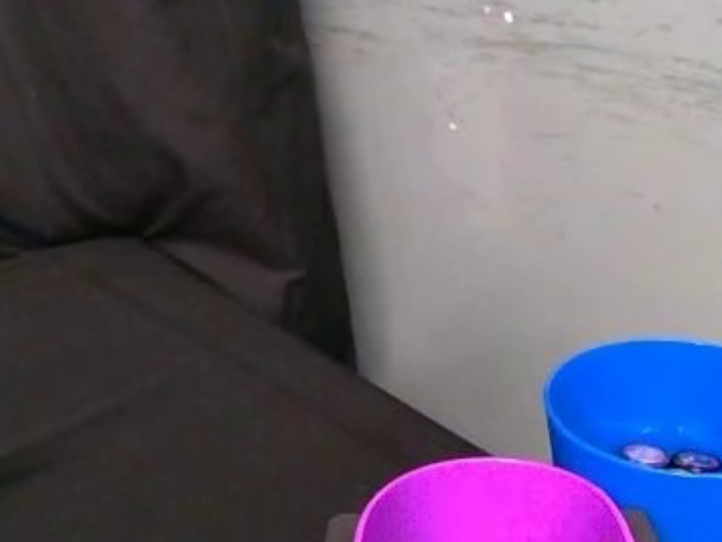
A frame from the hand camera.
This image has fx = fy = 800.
- How far into the scene is pixel x=90, y=413, counting from the camera?
- 21.3 in.
- distance from camera to pixel x=459, y=494?
- 6.4 in.
- Between pixel x=631, y=522 and pixel x=74, y=518, which is at greater depth?
- Pixel x=74, y=518.
- Can you tell how far pixel x=289, y=165 is from the camera?
- 32.0 in.
- Give the depth of pixel x=86, y=224 relative to the camera.
- 31.6 in.
- Distance of pixel x=254, y=15 from the lens?
- 29.7 in.
